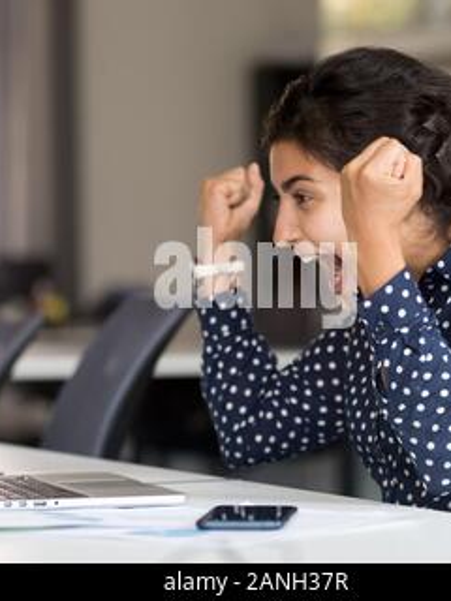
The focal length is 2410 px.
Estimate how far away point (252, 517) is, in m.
2.618
